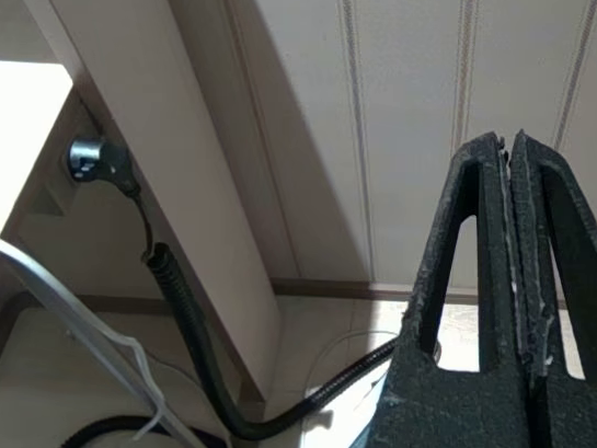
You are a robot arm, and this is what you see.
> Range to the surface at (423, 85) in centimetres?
Approximately 80.0 cm.
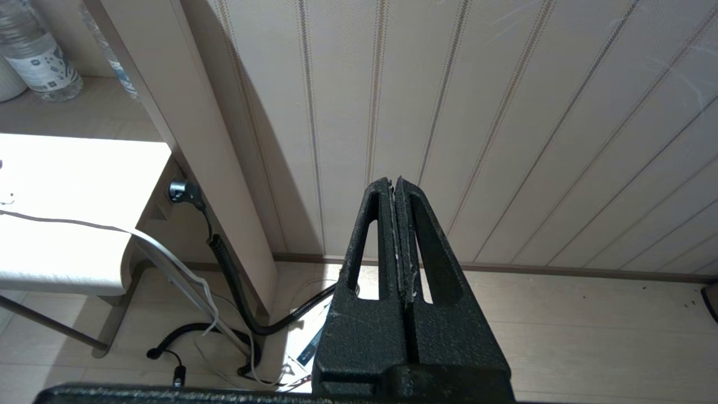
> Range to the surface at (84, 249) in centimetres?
Approximately 43.3 cm.
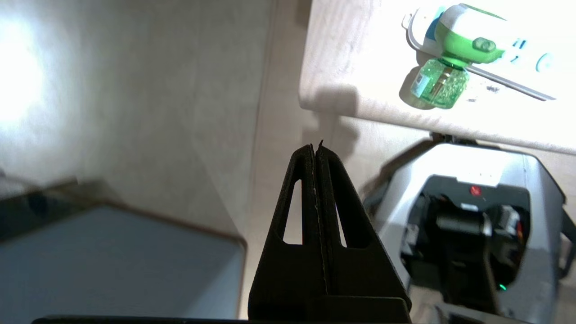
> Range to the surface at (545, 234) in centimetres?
Approximately 79.4 cm.
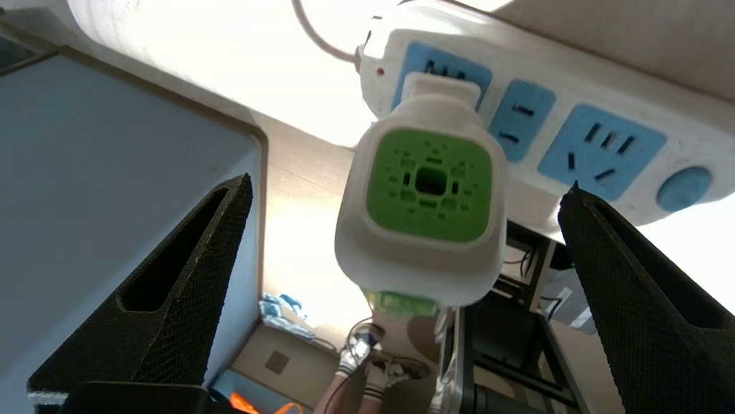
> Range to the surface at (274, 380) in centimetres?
Approximately 199.8 cm.
